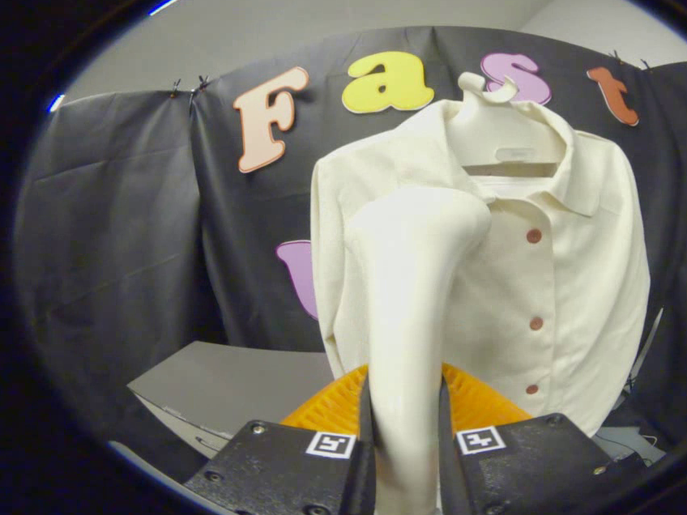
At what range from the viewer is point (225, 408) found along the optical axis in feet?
1.22

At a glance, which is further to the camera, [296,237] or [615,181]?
[296,237]

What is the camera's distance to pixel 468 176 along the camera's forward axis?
20.7 cm

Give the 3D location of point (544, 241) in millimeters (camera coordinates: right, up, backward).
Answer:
(183, 17, -194)

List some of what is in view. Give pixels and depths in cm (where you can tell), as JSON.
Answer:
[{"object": "cream garment steamer", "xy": [409, 295]}, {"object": "black wall cloth", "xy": [125, 223]}, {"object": "grey tabletop", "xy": [223, 385], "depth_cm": 45.5}, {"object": "pale hanger", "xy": [502, 129]}, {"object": "cream button-up shirt", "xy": [571, 279], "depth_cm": 19.2}]

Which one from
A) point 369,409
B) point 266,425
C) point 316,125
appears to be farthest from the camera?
point 316,125

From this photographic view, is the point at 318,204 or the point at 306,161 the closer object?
the point at 318,204

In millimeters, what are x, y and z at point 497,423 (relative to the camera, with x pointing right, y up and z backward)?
(49, -69, -64)

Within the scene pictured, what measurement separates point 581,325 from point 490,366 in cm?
11.4

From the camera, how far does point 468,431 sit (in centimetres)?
5.9

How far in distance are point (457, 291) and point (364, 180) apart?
0.15 metres

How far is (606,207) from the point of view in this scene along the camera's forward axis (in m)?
0.17

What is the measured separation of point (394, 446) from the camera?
0.287ft

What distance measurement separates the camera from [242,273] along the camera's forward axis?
816 mm

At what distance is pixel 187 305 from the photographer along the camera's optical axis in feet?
2.29

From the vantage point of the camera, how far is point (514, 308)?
0.21m

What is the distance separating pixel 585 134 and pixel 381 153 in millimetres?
255

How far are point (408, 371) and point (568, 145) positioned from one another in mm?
275
